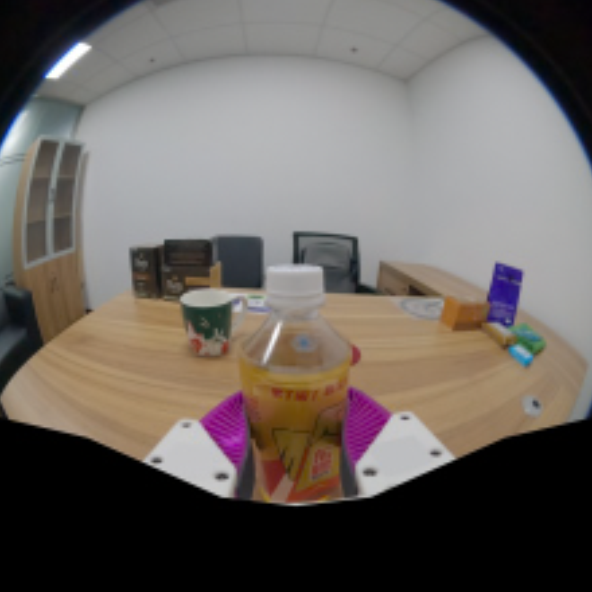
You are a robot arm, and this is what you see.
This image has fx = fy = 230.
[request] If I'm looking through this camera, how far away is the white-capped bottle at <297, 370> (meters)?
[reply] about 0.091 m
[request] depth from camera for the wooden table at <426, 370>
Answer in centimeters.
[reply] about 35.7 cm
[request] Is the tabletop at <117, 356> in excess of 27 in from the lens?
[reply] nope
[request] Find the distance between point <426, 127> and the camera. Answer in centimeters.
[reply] about 129.1 cm
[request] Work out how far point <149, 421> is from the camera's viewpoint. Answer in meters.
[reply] about 0.207 m
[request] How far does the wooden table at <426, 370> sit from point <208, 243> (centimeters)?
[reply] about 54.2 cm
